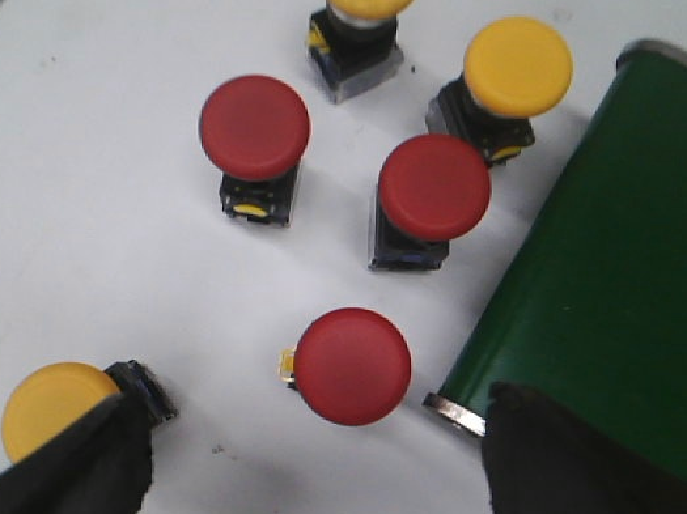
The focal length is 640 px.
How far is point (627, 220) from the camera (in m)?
0.224
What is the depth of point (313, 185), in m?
0.295
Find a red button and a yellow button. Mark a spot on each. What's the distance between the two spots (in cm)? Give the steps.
Red button: at (255, 119), depth ≈ 22.0 cm
Yellow button: at (517, 63), depth ≈ 22.7 cm
Offset in the image plane ≈ 9.4 cm
Depth offset = 22.7 − 22.0 = 0.7 cm
Straight-line distance = √(offset in the image plane² + depth offset²) = √(9.4² + 0.7²) = 9.4 cm
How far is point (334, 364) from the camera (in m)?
0.206
